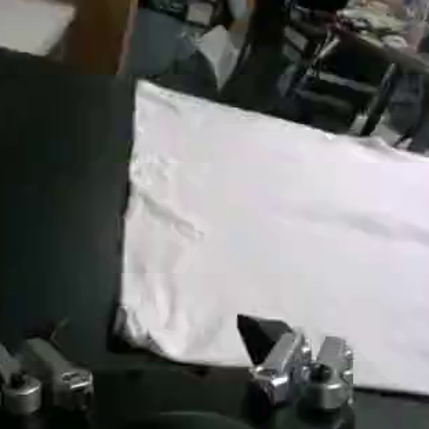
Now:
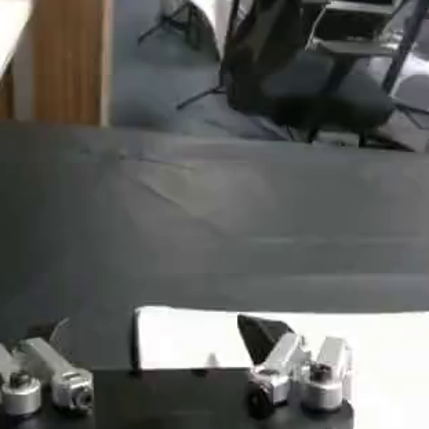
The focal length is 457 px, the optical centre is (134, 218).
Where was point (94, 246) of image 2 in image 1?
[106, 116]
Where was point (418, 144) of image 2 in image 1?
hidden
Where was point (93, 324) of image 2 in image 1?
[102, 138]
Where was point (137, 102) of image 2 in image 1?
hidden
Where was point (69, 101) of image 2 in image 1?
hidden
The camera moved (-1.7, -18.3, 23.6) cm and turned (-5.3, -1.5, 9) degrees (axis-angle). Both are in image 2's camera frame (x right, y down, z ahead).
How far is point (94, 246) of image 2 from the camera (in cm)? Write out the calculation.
Match in image 1: (106, 116)
Lens distortion: small
Corrected for the turn = (106, 116) rotated by (5.3, 1.5, -9) degrees = (98, 76)
Disparity in y = 76 - 246 = -170 px
Pixels from centre = 76 - 218 = -142 px
Depth = (focal length * move down - pixels from centre * move ahead) / disparity = (457 * (-18.3) - (-142) * 23.6) / (-170) = (-8363.1 - (-3351.2)) / (-170) = -5011.9 / (-170) = 29.5 cm
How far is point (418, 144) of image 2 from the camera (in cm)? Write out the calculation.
Match in image 1: hidden, so can't triangulate
Depth ~ 209.8 cm
